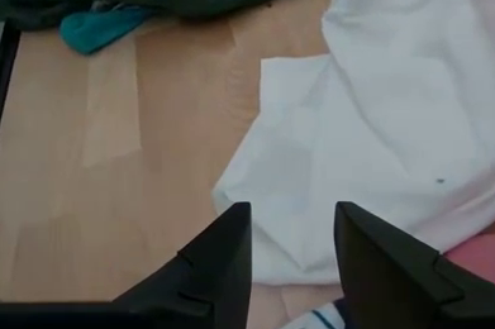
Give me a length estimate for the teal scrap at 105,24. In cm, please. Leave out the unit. 7.5
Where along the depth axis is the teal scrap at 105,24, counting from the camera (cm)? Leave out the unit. 37.6
